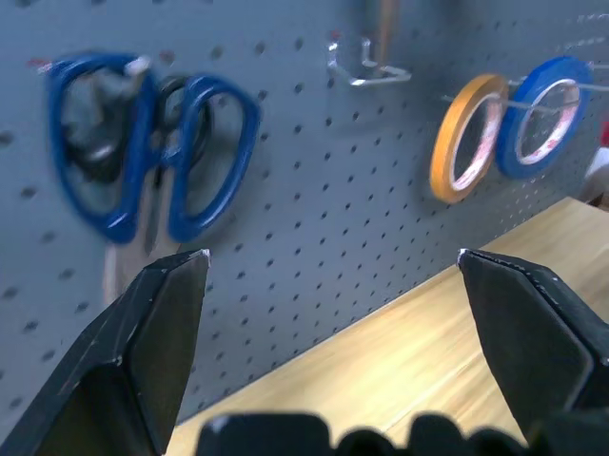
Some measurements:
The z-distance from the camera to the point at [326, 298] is 37.2 cm.
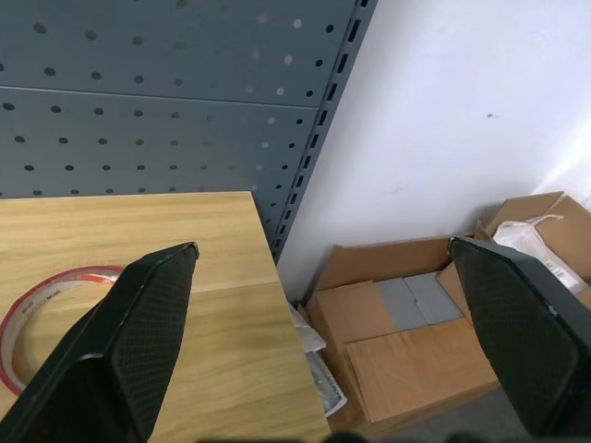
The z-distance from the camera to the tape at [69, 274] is 24.9 cm.
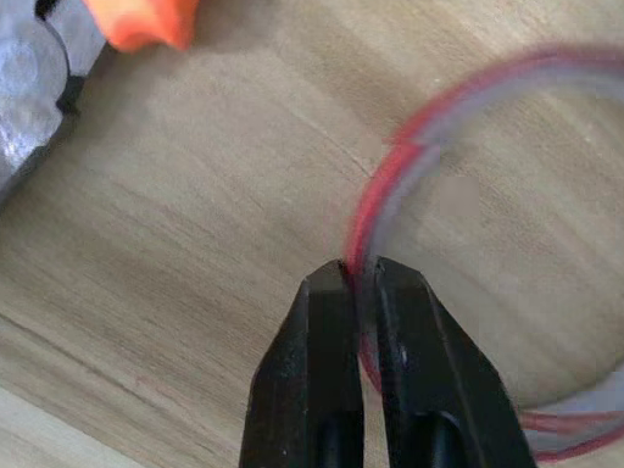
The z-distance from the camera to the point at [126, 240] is 10.3 cm.
